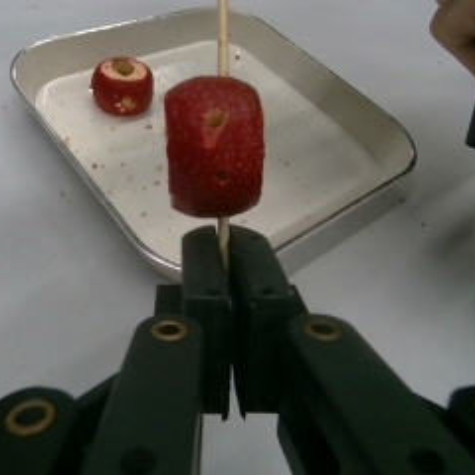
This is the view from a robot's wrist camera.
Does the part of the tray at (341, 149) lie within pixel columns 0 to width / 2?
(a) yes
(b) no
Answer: b
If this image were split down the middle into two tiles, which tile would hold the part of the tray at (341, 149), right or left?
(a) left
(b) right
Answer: b
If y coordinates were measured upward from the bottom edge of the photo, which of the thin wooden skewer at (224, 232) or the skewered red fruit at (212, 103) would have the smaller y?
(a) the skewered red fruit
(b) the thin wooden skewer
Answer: b
